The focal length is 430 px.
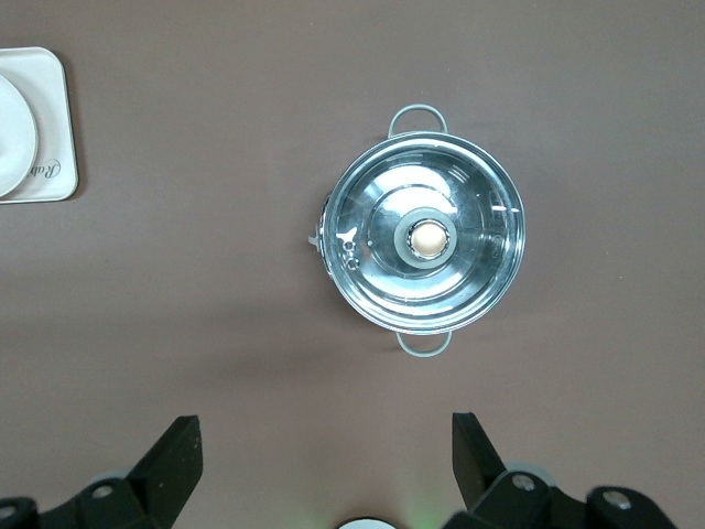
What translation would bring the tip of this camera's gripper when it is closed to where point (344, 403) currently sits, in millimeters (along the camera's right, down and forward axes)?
(-7, 159, 514)

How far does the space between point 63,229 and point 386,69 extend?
0.55 metres

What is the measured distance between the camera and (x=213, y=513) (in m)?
0.71

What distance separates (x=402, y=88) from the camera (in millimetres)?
616

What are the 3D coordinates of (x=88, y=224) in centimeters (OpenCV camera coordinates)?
(-41.3, -6.5, 65.6)

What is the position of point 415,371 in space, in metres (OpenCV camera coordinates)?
(0.095, 0.165, 0.667)

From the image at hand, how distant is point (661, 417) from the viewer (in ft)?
2.17

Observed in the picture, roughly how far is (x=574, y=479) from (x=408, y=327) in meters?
0.43

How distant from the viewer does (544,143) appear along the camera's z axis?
0.62 metres

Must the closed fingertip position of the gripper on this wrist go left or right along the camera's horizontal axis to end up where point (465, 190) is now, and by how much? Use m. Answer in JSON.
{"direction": "right", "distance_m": 0.152}

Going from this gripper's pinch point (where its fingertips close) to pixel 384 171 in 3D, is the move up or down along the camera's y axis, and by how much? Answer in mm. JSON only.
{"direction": "up", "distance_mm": 185}

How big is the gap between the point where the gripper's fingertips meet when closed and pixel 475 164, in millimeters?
414

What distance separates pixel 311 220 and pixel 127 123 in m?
0.31

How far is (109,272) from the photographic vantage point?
0.66 m

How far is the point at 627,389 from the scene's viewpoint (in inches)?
25.92

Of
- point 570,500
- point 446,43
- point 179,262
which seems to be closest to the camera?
point 570,500

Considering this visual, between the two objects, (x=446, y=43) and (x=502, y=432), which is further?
(x=502, y=432)

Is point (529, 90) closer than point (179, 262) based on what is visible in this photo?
Yes

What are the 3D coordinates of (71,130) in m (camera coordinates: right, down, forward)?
(-0.428, -0.204, 0.636)

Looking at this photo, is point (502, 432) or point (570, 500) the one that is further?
point (502, 432)

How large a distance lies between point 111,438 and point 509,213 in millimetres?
709

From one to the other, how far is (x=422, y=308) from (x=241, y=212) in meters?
0.31

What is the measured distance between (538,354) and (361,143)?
0.42 meters

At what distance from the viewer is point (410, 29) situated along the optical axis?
0.61 m

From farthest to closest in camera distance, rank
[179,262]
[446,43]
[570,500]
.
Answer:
[179,262]
[446,43]
[570,500]

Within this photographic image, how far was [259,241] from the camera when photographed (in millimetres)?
651

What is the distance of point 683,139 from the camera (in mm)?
610
